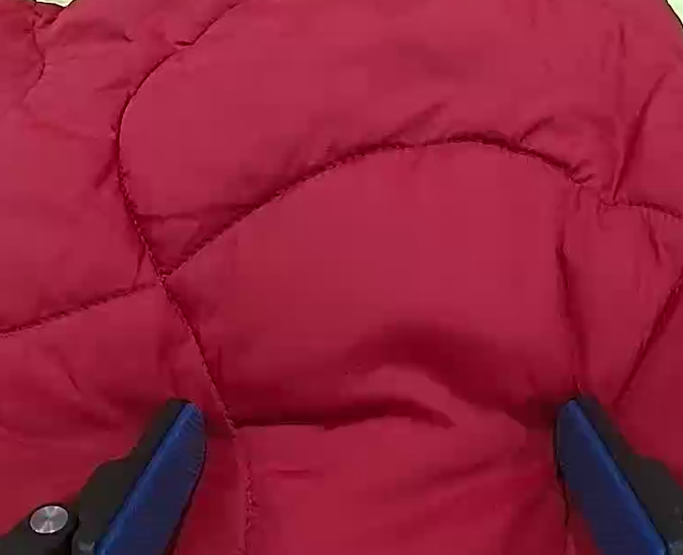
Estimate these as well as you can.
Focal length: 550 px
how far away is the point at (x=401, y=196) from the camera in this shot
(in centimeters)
12.6

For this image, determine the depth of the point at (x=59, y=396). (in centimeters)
11.2

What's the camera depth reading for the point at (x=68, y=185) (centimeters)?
13.8

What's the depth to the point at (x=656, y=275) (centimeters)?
11.8

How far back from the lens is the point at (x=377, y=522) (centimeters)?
10.0

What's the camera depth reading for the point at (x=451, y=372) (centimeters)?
11.1

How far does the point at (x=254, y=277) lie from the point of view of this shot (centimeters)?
11.9

